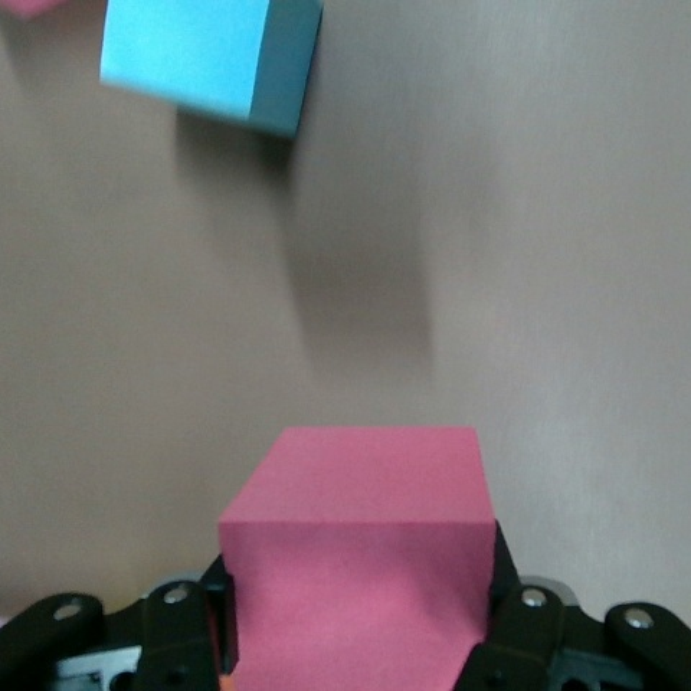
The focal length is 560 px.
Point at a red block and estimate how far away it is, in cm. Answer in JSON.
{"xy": [362, 569], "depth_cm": 12.3}
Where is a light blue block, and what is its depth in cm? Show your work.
Position in the image: (209, 56)
Endpoints: (104, 29), (310, 70)
Apparent size = √((310 − 104)² + (70 − 29)²) = 210 px
Physical size ≈ 8.3 cm
Distance from the camera = focal length × physical size ÷ apparent size = 560 × 8.3 ÷ 210 = 22.1 cm
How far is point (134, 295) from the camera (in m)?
0.293
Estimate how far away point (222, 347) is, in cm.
29.5
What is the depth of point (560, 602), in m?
0.113
